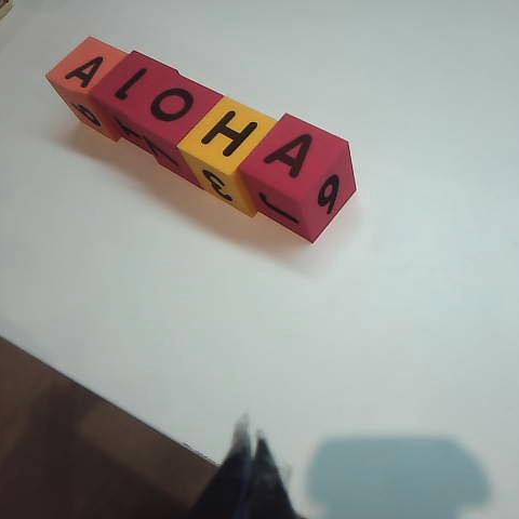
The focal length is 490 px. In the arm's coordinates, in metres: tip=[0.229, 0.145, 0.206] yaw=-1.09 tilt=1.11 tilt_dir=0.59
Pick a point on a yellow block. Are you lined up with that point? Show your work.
Yellow block: pixel (230, 130)
Going straight down, the gripper lands at: (354, 518)
Offset right in the image ~ -0.066 m
Offset up in the image ~ 0.219 m
Image right, in the arm's axes = (cos(yaw), sin(yaw)) = (cos(-1.09), sin(-1.09)) = (0.462, -0.887)
Image up, in the arm's axes = (-sin(yaw), cos(yaw)) = (0.887, 0.462)
Move = offset right * image right + offset up * image up = -0.066 * (0.462, -0.887) + 0.219 * (0.887, 0.462) = (0.164, 0.160) m
New position = tip + move = (0.229, 0.145) + (0.164, 0.160) = (0.393, 0.305) m
Distance to move = sqrt(0.164**2 + 0.160**2) = 0.229 m
Lined up (within 0.02 m)? 0.229 >= 0.02, so no
